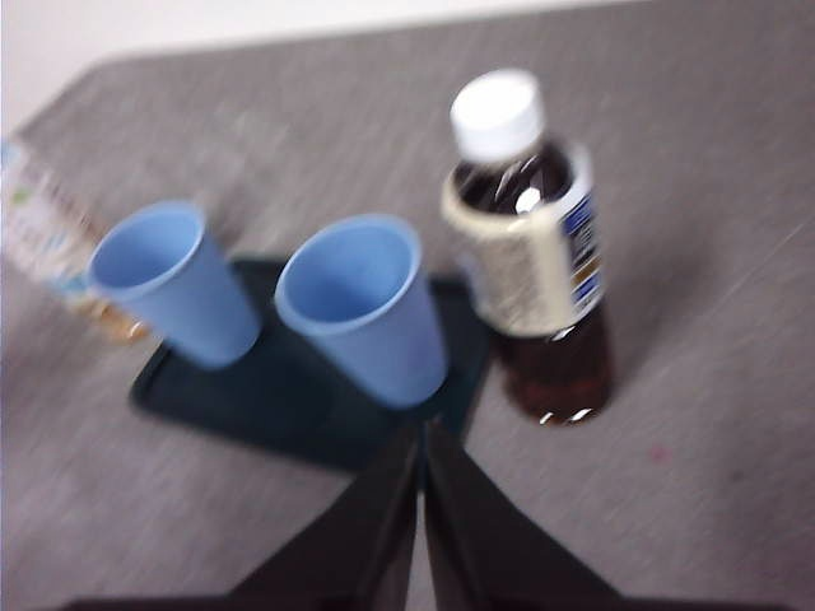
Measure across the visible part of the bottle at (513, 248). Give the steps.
Real size ~ 5.7 cm
Endpoints: (457, 255), (596, 239)
Size in the image = sqrt((596 - 457)**2 + (255 - 239)**2) = 140 px
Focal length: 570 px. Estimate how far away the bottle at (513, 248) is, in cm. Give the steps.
Distance = focal length * real size / size in the image = 570 * 5.7 / 140 = 23.2 cm
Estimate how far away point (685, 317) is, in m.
0.364
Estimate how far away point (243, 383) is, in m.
0.427
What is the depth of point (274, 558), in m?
0.074
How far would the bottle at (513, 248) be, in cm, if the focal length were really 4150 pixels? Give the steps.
Distance = focal length * real size / size in the image = 4150 * 5.7 / 140 = 169.0 cm
